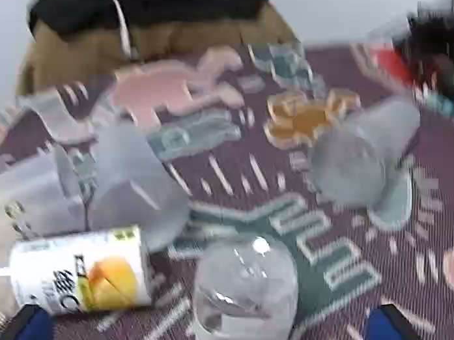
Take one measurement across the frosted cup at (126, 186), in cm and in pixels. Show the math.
Physical span: about 7.5 cm
Edge pixels: (96, 184), (184, 191)
Apparent span = sqrt((184 - 96)^2 + (191 - 184)^2) = 88 px
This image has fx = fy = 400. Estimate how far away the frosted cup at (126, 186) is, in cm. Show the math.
Distance = focal length * physical span / apparent span = 400 * 7.5 / 88 = 34.1 cm
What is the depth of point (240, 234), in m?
0.38
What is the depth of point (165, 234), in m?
0.36
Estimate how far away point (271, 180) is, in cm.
43.9
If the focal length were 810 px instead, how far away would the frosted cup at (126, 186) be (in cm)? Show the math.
Distance = focal length * physical span / apparent span = 810 * 7.5 / 88 = 69.0 cm
